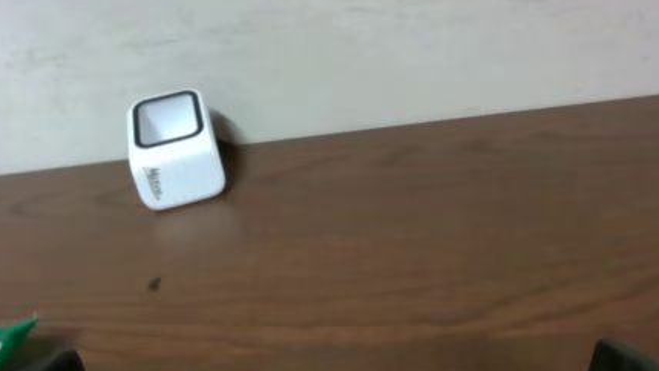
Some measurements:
Looking at the point at (134, 112) and the point at (264, 276), the one further back is the point at (134, 112).
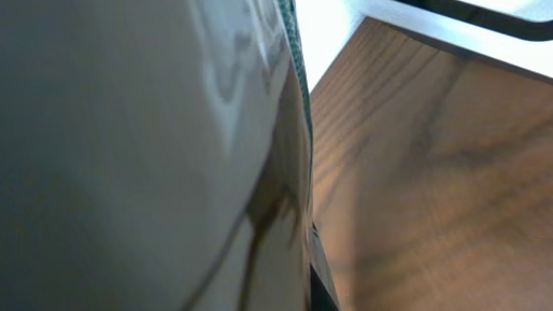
Looking at the point at (419, 78) and the point at (352, 81), the one further back is the point at (352, 81).
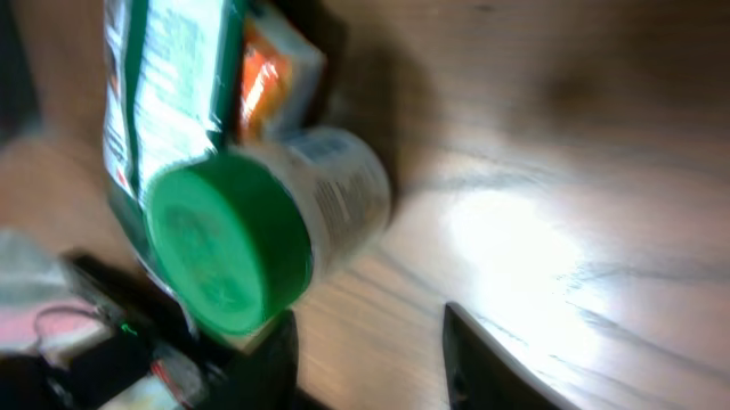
Looking at the point at (71, 137) and the point at (378, 248), the one further back is the point at (71, 137).
